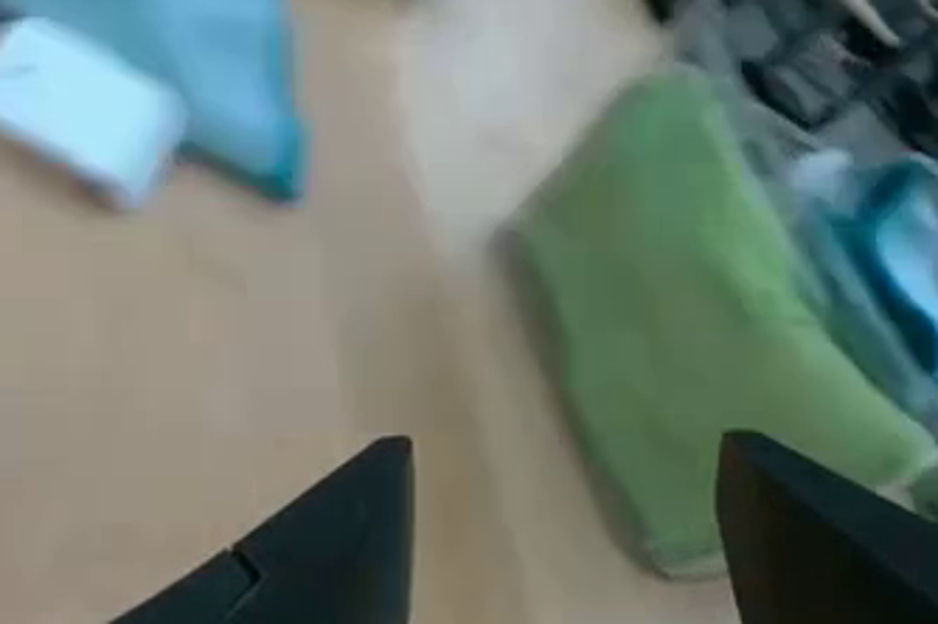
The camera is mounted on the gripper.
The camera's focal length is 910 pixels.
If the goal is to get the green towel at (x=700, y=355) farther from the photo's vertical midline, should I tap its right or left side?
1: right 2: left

2: left

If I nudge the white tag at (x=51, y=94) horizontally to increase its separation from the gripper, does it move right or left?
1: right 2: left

2: left

